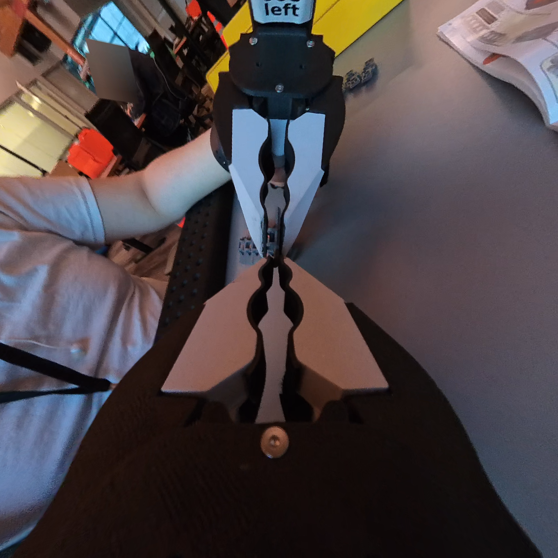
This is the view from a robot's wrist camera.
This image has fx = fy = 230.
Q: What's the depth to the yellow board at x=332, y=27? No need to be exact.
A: 32 centimeters
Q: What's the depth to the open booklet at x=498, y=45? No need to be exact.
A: 17 centimeters
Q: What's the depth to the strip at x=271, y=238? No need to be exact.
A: 16 centimeters
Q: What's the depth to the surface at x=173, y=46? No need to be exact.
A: 415 centimeters
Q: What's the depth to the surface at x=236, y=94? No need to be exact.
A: 16 centimeters
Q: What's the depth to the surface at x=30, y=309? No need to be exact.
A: 27 centimeters
